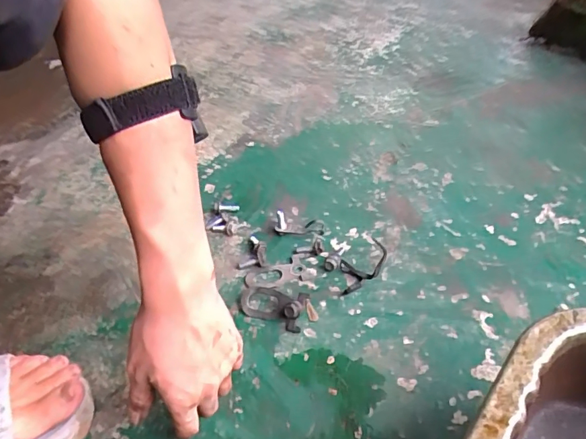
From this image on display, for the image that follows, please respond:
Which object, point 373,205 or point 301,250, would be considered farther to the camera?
point 373,205

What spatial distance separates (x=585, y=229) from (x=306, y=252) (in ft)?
1.090

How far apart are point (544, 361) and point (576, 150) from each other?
17.75 inches

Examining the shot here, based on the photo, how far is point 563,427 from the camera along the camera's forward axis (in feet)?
1.218

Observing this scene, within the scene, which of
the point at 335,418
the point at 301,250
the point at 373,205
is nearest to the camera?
the point at 335,418

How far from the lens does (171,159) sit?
302 millimetres

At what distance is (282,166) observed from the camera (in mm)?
684

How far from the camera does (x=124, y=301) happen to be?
528 millimetres

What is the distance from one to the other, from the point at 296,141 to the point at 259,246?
0.807ft

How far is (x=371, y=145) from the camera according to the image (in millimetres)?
733

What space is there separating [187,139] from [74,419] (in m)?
0.270

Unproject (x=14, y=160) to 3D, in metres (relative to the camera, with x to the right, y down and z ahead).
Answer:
(-0.476, -0.102, 0.791)

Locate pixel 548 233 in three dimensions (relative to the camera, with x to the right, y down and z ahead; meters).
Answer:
(0.303, 0.017, 0.549)

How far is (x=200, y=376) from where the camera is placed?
0.339 meters

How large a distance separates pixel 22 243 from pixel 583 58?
39.63 inches

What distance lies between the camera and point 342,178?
67.1 cm

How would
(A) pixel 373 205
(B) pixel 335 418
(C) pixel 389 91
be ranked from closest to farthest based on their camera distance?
(B) pixel 335 418, (A) pixel 373 205, (C) pixel 389 91

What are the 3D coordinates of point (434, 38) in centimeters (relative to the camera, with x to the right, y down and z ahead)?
(31.6, -40.5, 103.5)

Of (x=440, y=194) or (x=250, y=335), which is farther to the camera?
(x=440, y=194)

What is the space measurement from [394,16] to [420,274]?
0.822 m

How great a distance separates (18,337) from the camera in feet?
1.675

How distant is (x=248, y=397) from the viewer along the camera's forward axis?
429 millimetres

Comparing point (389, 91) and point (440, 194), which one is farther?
point (389, 91)
